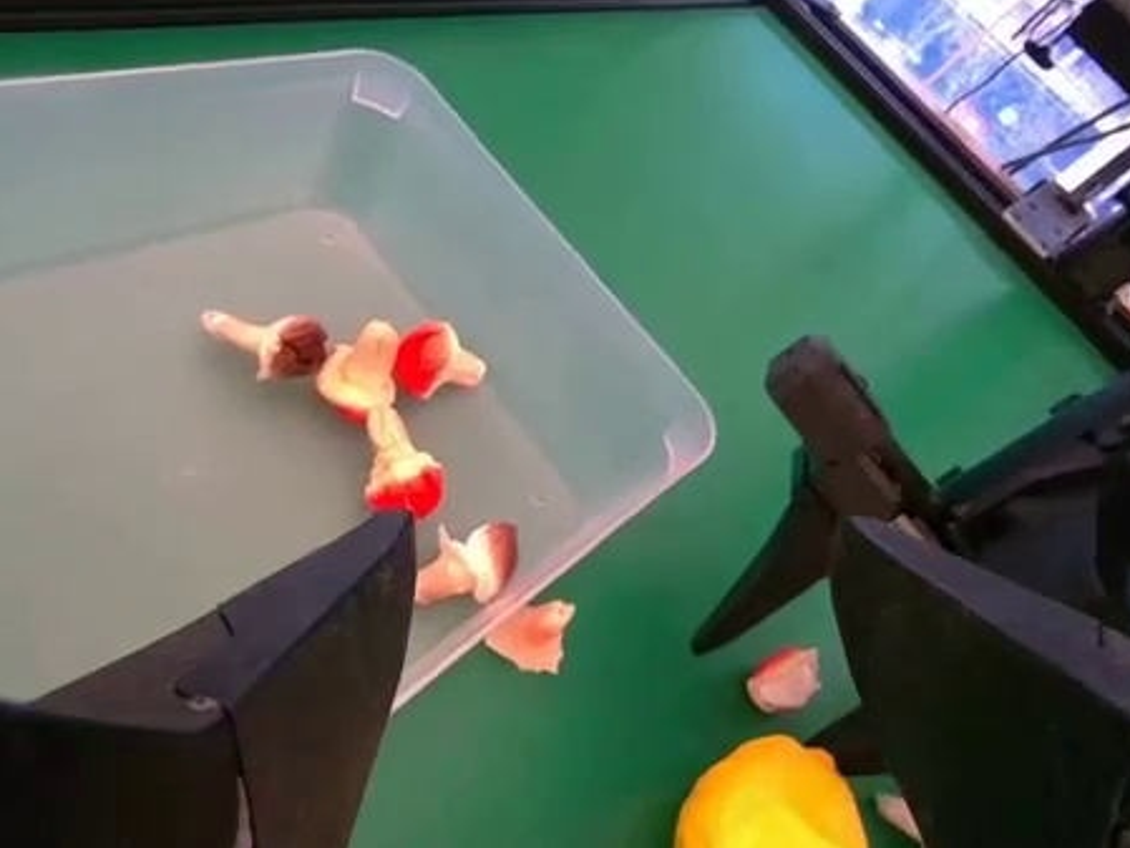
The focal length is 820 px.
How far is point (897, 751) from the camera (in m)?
0.085
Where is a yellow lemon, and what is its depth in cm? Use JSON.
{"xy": [766, 808], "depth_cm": 22.8}
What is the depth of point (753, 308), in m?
0.437
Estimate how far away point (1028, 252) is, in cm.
66.0
